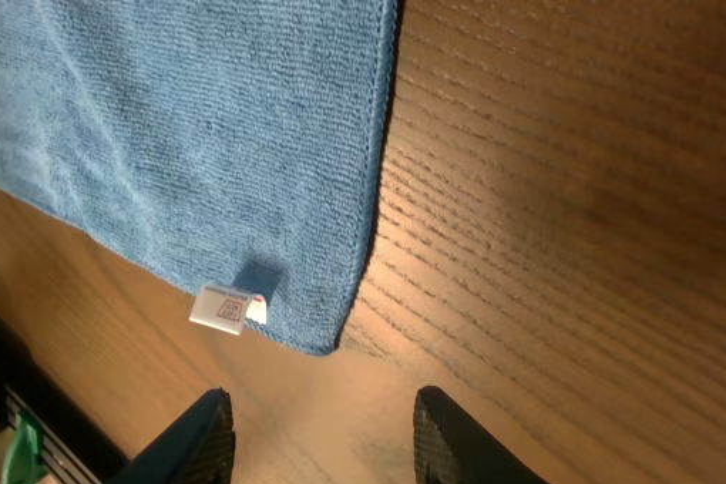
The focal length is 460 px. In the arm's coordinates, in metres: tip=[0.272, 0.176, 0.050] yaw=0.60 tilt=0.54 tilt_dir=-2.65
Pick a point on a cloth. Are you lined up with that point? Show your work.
Cloth: at (174, 118)
Going straight down, the gripper lands at: (422, 299)
Gap right in the picture ≈ -0.102 m
Gap up in the picture ≈ 0.051 m
Picture right, in the arm's axes = (cos(yaw), sin(yaw)) = (cos(0.60), sin(0.60)) = (0.825, 0.565)
Picture up, in the arm's axes = (-sin(yaw), cos(yaw)) = (-0.565, 0.825)
Move = gap right × picture right + gap up × picture up = -0.102 × (0.825, 0.565) + 0.051 × (-0.565, 0.825) = (-0.113, -0.016) m
Target = tip + move = (0.272, 0.176) + (-0.113, -0.016) = (0.159, 0.160) m
Length of the move = √((-0.113)² + (-0.016)²) = 0.114 m
Lined up (within 0.02 m)? 0.114 ≥ 0.02, so no
